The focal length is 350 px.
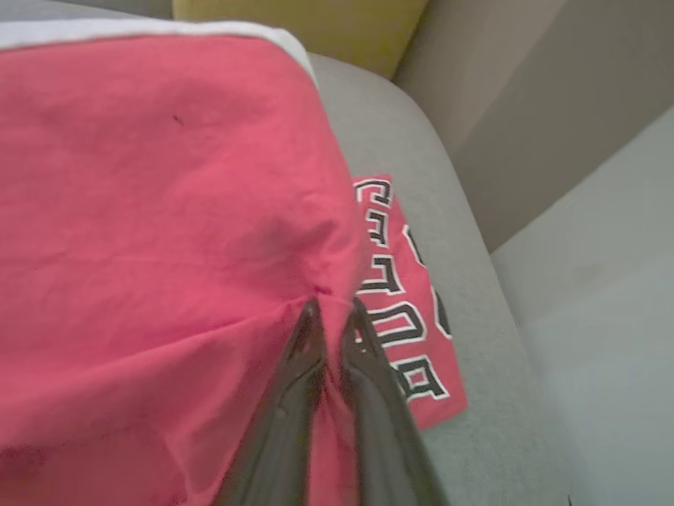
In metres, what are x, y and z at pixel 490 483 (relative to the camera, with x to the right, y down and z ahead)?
(0.088, 0.132, 0.188)

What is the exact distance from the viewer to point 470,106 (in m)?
0.39

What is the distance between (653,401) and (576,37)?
407 millimetres

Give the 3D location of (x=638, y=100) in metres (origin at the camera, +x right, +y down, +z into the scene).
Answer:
(0.337, -0.170, 0.393)

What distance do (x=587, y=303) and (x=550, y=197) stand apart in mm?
161

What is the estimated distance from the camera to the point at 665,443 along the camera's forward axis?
373mm

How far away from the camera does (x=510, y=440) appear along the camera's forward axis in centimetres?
20.7

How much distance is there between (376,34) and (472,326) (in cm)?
39.5

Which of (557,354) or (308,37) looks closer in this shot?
(308,37)

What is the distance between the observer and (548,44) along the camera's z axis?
321mm

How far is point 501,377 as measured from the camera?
0.757 ft

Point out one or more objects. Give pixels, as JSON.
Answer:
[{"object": "garment", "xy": [89, 231]}]

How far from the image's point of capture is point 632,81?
0.37 metres

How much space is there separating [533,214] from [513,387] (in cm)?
40.5

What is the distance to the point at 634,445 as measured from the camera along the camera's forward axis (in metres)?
0.40

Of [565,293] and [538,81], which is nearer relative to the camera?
[538,81]

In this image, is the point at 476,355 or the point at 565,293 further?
the point at 565,293

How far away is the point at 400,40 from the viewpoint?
1.555 ft
